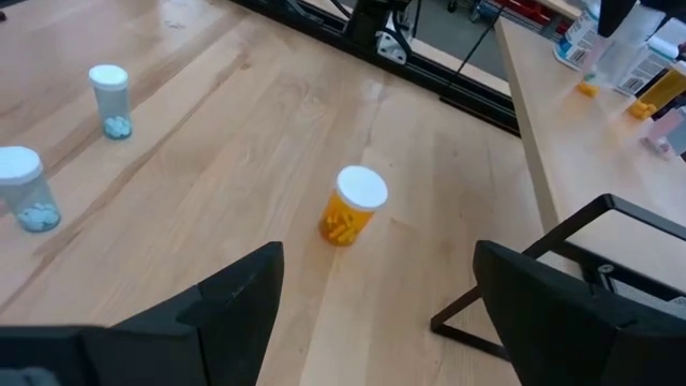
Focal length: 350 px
To centre the bottle @ (x=25, y=188), which direction would be productive to pan, left or right? Return JSON. Answer: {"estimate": "left"}
Would the left arm have the shorter reach to the bottle @ (x=25, y=188), if arms stood at the photo's left and right edges? Return JSON. Answer: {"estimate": "yes"}
